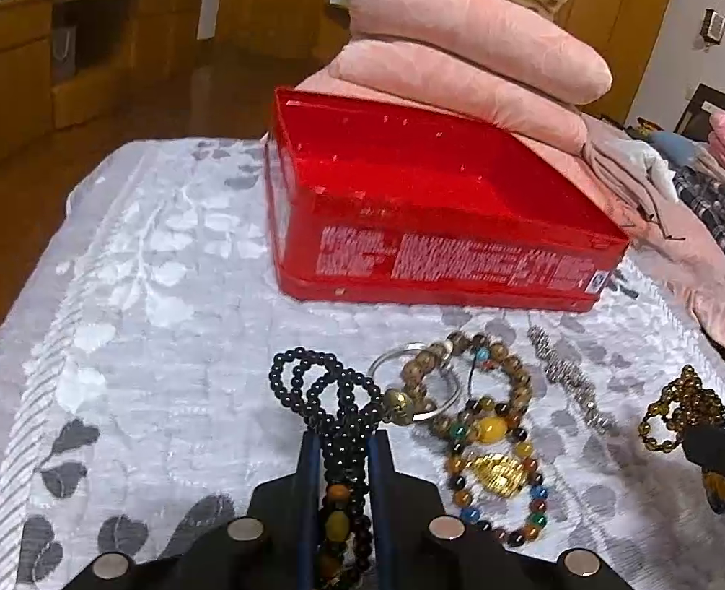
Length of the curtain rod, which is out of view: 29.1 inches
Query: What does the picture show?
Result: A gripper is over a leaf-patterned grey and white cover with beaded jewellery and an open red box on it, and pink bedding behind.
Query: What's the distance from my viewpoint to the point at 55,43? Roughly is fine. Say it as you would aloud.
Result: one hundred twenty-one centimetres
Query: how far the open red tin box at 438,214 from the grey leaf-patterned bedspread at 142,286
Roughly is fine. Say it as you would aloud.
Result: sixteen centimetres
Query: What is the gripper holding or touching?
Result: It appears to be gripping a string of black beads.
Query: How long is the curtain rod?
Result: 29.1 inches
Query: The point at 302,130 closer than the point at 277,257?
Result: no
Query: Report the point-to-point distance between the point at 431,82 and the point at 203,154. Roughly is fine. Say it as you would aloud.
Result: sixty-nine centimetres
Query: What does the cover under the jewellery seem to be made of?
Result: It seems to be made of quilted fabric.
